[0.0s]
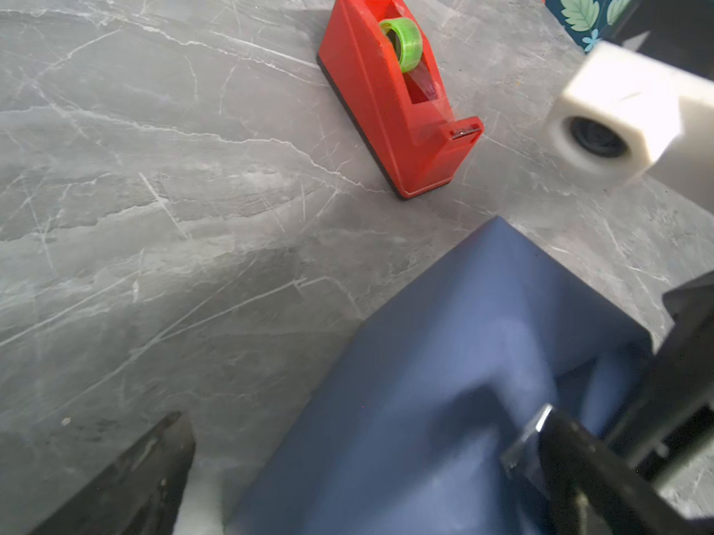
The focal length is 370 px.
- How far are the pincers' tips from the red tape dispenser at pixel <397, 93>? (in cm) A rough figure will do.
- 23 centimetres.
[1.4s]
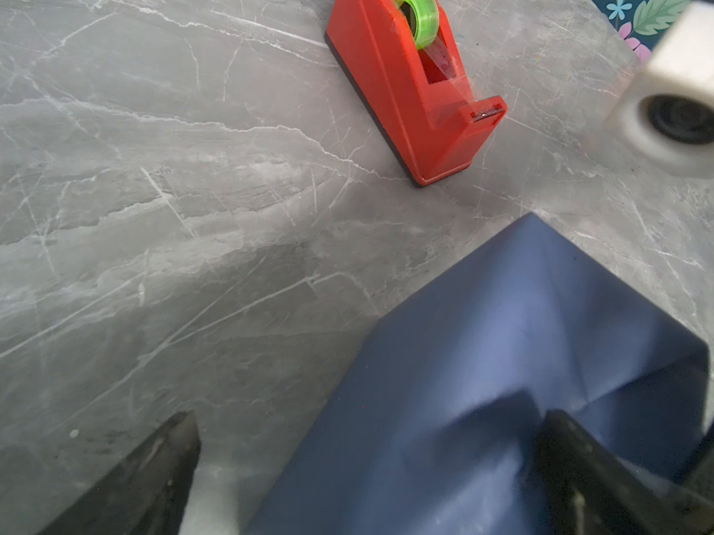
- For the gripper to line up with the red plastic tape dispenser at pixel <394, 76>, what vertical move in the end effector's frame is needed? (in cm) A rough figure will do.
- Up: 6 centimetres.
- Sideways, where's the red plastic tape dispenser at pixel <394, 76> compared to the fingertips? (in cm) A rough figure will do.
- Right: 2 centimetres.
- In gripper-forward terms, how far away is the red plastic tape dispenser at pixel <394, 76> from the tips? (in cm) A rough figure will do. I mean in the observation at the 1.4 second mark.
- 22 centimetres.
